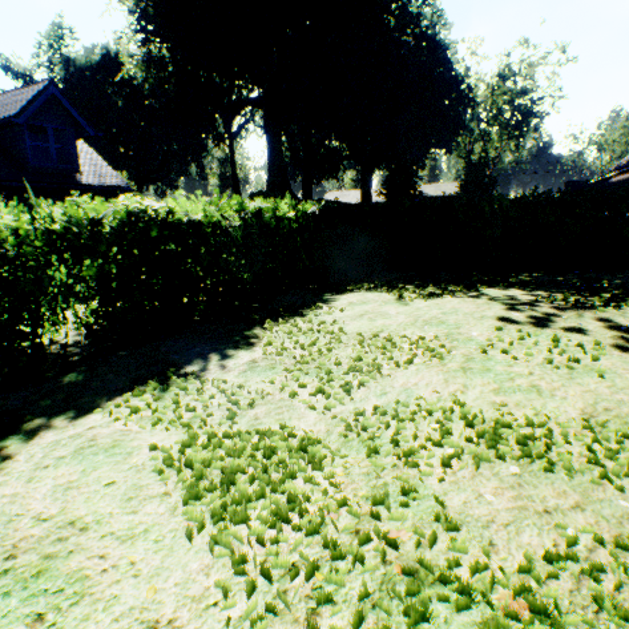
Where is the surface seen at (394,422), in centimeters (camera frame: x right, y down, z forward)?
(81, 110, 439)

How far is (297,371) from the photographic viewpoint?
5.87 metres

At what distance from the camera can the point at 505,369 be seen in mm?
5500

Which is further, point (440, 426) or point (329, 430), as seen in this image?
point (329, 430)

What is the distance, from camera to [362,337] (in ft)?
21.4

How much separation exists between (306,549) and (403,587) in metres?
0.58

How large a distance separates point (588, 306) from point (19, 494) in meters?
9.19

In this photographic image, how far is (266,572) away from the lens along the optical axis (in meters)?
2.31

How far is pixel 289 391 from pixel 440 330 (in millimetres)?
3140

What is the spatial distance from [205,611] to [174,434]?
7.01 feet

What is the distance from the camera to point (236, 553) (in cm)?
239

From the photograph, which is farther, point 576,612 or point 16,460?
point 16,460

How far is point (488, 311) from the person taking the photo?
820 cm

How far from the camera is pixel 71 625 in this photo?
6.81 ft

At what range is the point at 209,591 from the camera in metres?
2.25

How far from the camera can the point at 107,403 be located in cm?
465

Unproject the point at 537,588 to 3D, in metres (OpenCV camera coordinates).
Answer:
(1.19, 1.47, 2.34)

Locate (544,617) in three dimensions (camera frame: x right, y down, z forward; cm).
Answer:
(111, 146, 211)

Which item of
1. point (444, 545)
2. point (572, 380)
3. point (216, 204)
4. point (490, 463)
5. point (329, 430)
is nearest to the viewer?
point (444, 545)

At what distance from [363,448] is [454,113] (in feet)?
182

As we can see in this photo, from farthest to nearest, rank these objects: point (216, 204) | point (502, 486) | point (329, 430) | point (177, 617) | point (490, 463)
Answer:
point (216, 204) > point (329, 430) > point (490, 463) > point (502, 486) > point (177, 617)

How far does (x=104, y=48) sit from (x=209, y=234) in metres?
59.1
